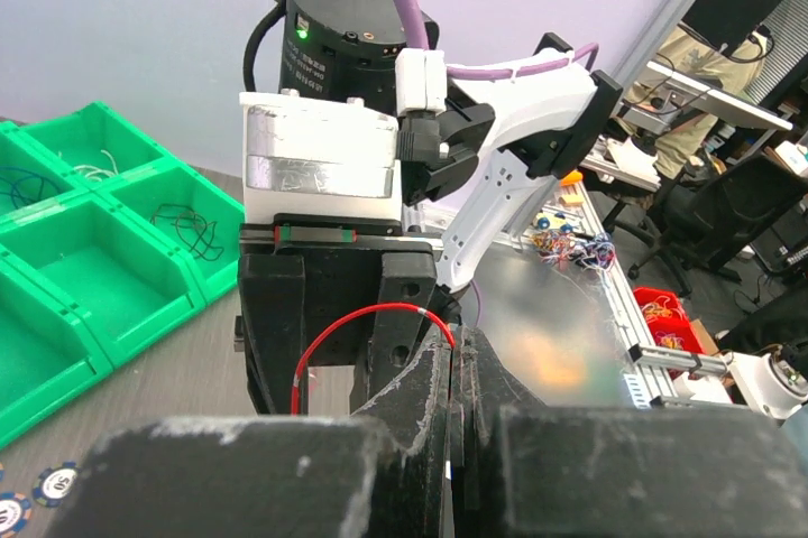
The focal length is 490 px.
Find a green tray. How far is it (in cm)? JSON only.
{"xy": [81, 251], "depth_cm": 60.0}
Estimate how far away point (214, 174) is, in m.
0.822
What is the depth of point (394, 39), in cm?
21.1
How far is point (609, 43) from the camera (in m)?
0.761
